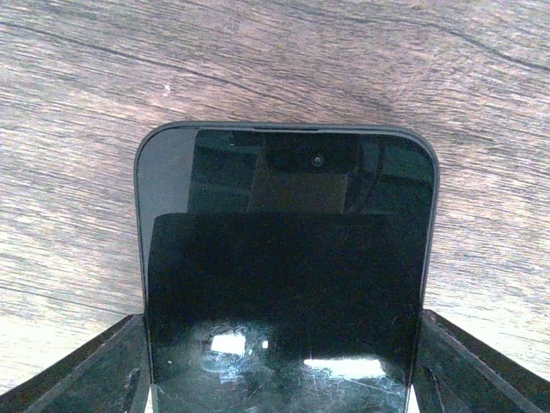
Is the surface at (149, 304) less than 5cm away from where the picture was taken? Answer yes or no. no
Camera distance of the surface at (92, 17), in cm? Looks like 8cm.
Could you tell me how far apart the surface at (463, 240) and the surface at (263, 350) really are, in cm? The distance is about 6cm.
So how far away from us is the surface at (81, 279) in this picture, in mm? 96mm.
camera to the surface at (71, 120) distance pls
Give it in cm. 9cm from the camera.
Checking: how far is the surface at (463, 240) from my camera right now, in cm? The depth is 9cm.
